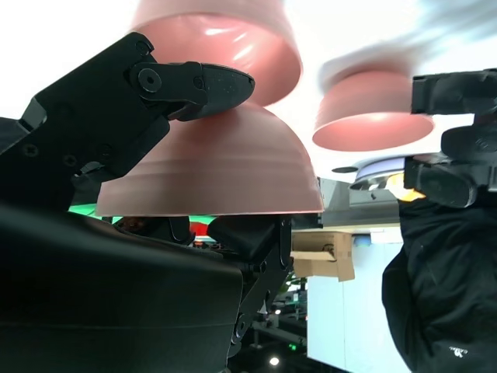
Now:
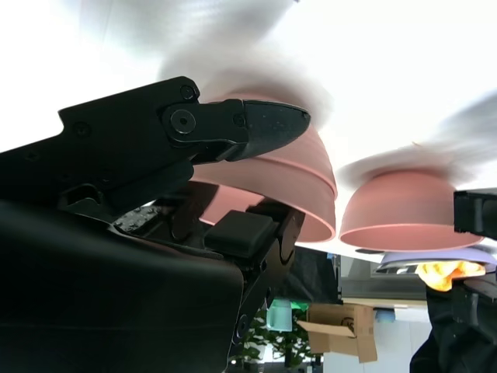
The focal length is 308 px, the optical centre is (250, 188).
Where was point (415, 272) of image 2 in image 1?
[386, 187]
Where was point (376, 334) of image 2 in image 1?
[354, 257]
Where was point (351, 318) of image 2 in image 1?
[331, 245]
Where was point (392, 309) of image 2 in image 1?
[369, 234]
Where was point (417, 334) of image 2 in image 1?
[390, 252]
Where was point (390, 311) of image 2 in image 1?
[366, 236]
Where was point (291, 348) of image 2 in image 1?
hidden
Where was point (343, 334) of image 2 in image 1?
[324, 259]
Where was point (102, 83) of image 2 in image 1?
out of view
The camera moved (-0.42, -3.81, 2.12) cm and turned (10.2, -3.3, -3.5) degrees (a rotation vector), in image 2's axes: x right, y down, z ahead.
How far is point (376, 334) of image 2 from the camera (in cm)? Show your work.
Same point in image 1: (354, 257)
Lens distortion: small
Without the rotation = (354, 257) rotated by (-10.2, 3.3, 3.5) degrees = (375, 327)
Parallax in y = 327 - 334 = -7 px, too small to triangulate
Estimated depth ~ 186.8 cm
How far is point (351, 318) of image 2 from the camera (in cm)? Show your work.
Same point in image 1: (331, 245)
Lens distortion: small
Without the rotation = (331, 245) rotated by (-10.2, 3.3, 3.5) degrees = (350, 312)
Parallax in y = 312 - 318 = -6 px, too small to triangulate
Estimated depth ~ 170.2 cm
